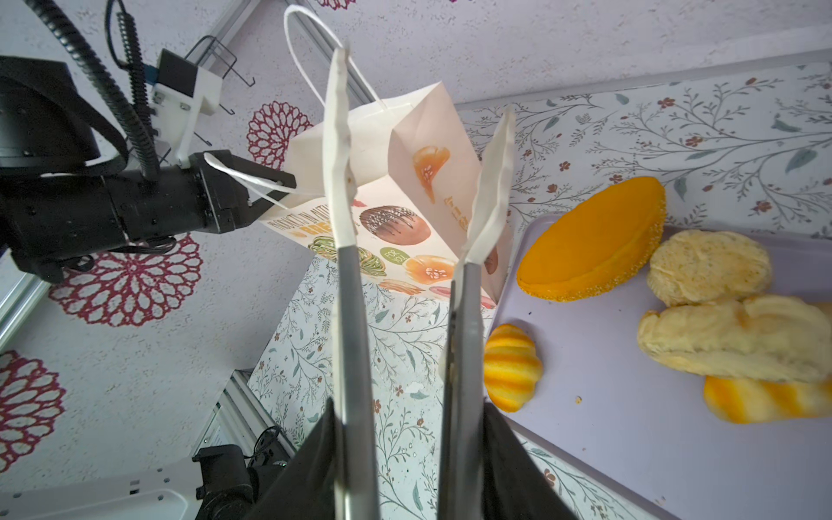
What about the orange loaf at pixel column 593, row 250, within 10 cm of the jaw tips? Reply YES or NO.

NO

how much do we shift the wrist sideways to center the fingers on the lilac tray at pixel column 715, row 470

right 26.1 cm

How far should the end effector advance along its axis to be level with the lilac tray at pixel column 715, row 470?

7.9 cm

